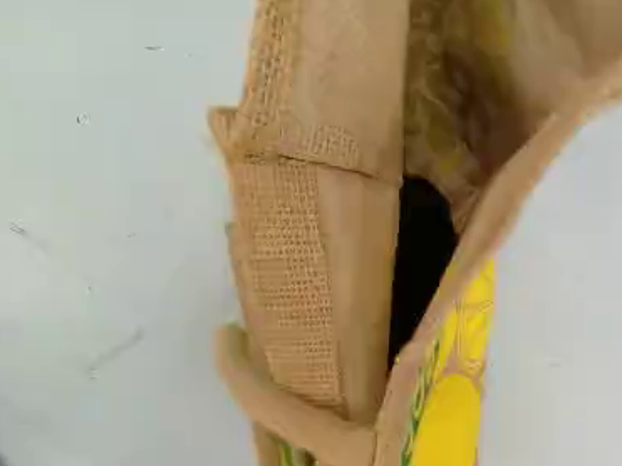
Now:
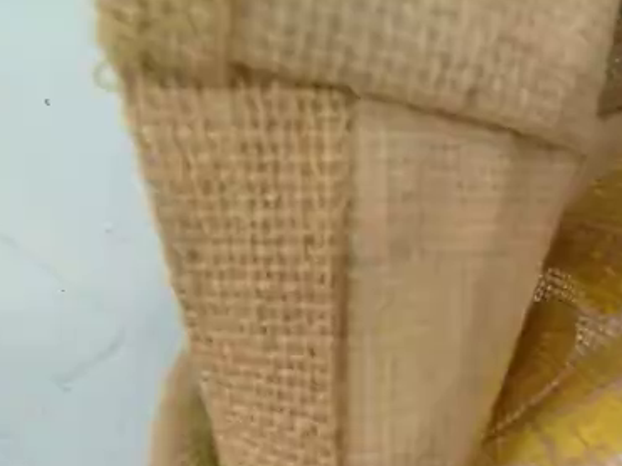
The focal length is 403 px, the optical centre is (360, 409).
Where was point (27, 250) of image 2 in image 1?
[57, 251]
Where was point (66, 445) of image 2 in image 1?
[88, 429]
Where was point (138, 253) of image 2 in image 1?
[158, 254]
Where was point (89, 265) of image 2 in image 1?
[113, 264]
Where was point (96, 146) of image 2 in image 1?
[122, 159]
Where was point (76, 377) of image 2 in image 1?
[99, 367]
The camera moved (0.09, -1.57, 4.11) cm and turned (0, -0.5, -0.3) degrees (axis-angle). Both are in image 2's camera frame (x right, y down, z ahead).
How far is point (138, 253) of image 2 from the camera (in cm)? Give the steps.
Same point in image 1: (158, 254)
Lens distortion: small
Corrected for the turn = (158, 254) rotated by (0, 0.5, 0.3) degrees = (163, 254)
Shift in x = 163 - 138 = 25 px
Pixels from centre = 163 - 360 = -197 px
Depth = (focal length · move right - pixels from centre · move ahead) / shift = (403 · 0.09 - (-197) · 4.11) / 25 = (36.27 - (-809.67)) / 25 = 845.94 / 25 = 33.8 cm
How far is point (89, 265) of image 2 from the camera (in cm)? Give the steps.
Same point in image 1: (113, 264)
Lens distortion: small
Corrected for the turn = (113, 264) rotated by (0, 0.5, 0.3) degrees = (119, 263)
Shift in x = 119 - 89 = 30 px
Pixels from centre = 119 - 360 = -241 px
Depth = (focal length · move right - pixels from centre · move ahead) / shift = (403 · 0.09 - (-241) · 4.11) / 30 = (36.27 - (-990.51)) / 30 = 1026.78 / 30 = 34.2 cm
